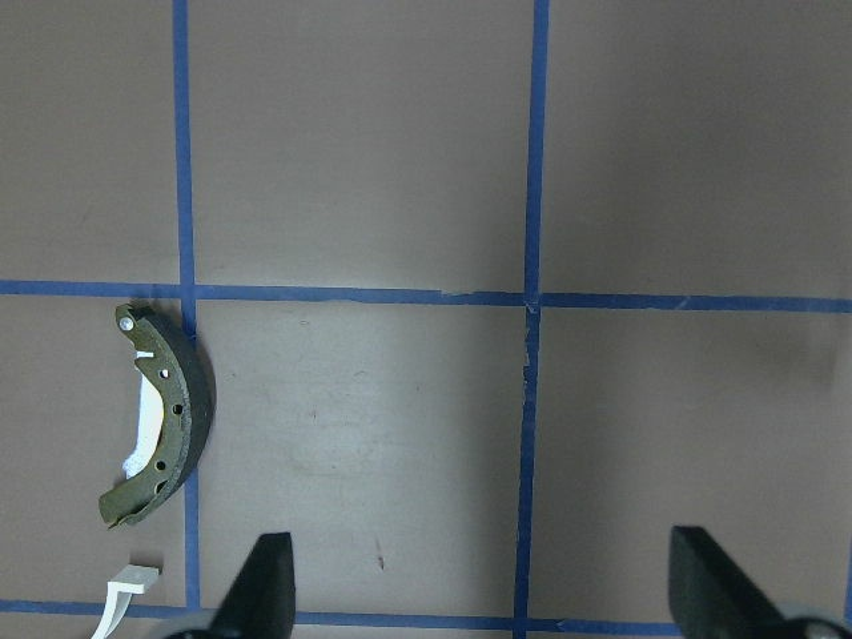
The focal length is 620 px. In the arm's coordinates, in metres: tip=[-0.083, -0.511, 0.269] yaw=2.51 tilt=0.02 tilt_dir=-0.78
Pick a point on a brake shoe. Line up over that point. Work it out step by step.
Brake shoe: at (175, 426)
Spot straight below the gripper: (455, 364)
Gap right in the image: about -0.190 m
Gap up in the image: about -0.038 m
Image right, in the arm's axes = (cos(yaw), sin(yaw)) = (cos(2.51), sin(2.51)) = (-0.807, 0.590)
Image up, in the arm's axes = (-sin(yaw), cos(yaw)) = (-0.590, -0.807)
Move = gap right * image right + gap up * image up = -0.190 * (-0.807, 0.590) + (-0.038) * (-0.590, -0.807) = (0.176, -0.081) m
New position = tip + move = (-0.083, -0.511) + (0.176, -0.081) = (0.093, -0.592) m
Length of the move = sqrt(0.176^2 + (-0.081)^2) = 0.194 m
Already lined up (within 0.02 m)? 0.194 >= 0.02, so no
